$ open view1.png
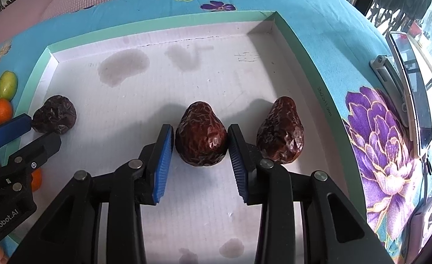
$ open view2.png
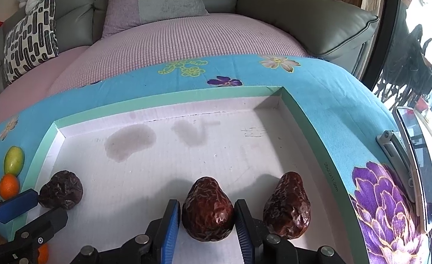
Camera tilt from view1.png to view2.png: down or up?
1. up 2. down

1

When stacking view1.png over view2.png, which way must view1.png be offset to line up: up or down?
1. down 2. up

1

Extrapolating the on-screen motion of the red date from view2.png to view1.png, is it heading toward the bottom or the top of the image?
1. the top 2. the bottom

1

